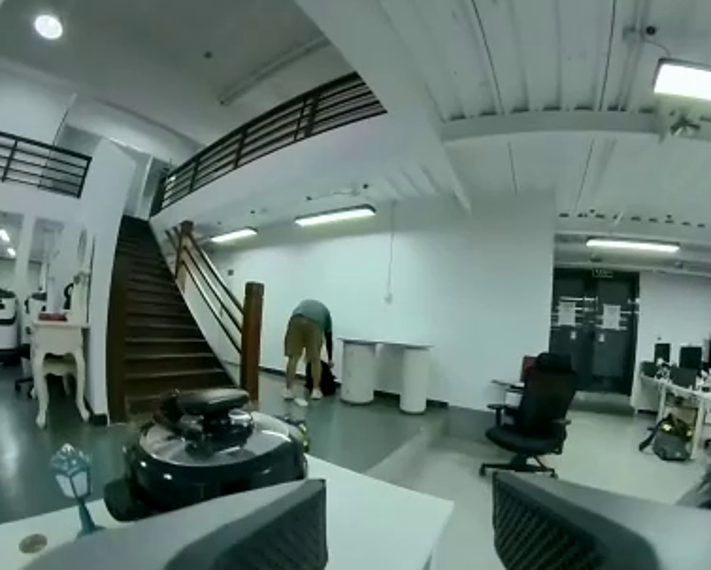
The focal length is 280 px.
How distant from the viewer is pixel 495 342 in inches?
110.36

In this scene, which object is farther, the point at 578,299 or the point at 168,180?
the point at 168,180

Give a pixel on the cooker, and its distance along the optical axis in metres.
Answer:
(215, 450), 0.286 metres

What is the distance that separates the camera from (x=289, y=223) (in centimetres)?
483.5

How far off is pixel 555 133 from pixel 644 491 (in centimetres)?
292.5

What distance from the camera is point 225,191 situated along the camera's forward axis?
3.885 m

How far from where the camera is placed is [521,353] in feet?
8.621

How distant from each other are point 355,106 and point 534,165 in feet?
6.331

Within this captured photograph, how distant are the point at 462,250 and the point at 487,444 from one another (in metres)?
2.224

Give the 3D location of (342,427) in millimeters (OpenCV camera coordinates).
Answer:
(-143, 1220, 2269)

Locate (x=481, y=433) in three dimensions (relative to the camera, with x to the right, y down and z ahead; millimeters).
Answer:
(1365, 1603, 2622)

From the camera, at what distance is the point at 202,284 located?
4165mm

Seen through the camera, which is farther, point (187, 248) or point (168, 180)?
point (168, 180)

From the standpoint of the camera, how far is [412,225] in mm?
3604

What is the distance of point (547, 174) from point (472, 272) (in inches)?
52.01

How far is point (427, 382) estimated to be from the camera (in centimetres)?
284.3

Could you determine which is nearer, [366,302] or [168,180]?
[366,302]

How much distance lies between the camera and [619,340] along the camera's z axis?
3.812 m
